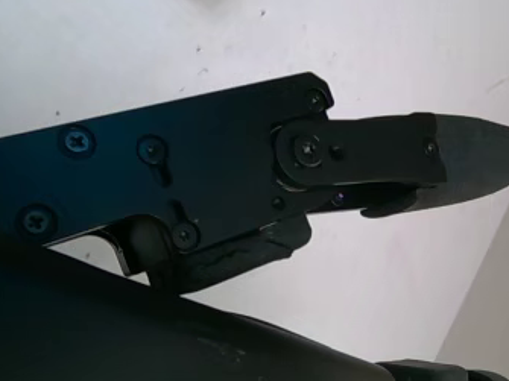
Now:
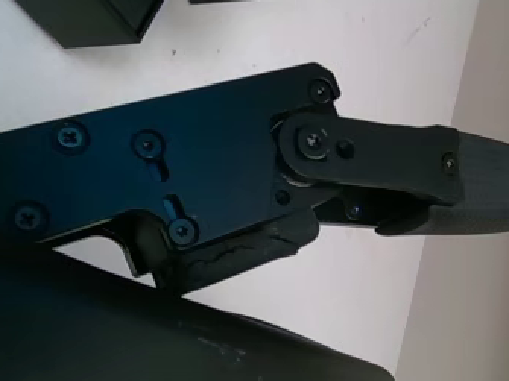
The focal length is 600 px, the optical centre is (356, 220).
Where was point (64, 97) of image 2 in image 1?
[154, 15]
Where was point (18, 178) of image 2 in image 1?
on the gripper
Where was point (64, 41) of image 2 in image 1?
out of view
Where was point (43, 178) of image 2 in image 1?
on the gripper
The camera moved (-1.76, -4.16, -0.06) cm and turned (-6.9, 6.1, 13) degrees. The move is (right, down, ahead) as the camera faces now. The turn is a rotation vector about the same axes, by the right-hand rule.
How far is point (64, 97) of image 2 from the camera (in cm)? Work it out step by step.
Same point in image 1: (154, 15)
Lens distortion: small
With the camera's turn undone = (154, 15) rotated by (6.9, -6.1, -13) degrees = (14, -17)
Shift in y = -17 − 97 = -114 px
Pixels from centre = -17 − 220 = -237 px
Depth = (focal length × move down − pixels from centre × move ahead) ÷ shift = (600 × (-4.16) − (-237) × (-0.06)) ÷ (-114) = (-2496 − 14.22) ÷ (-114) = -2510.22 ÷ (-114) = 22.0 cm
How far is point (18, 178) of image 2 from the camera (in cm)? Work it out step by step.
Same point in image 1: it moves with the camera, so can't triangulate
Estimated depth ≈ 7.0 cm
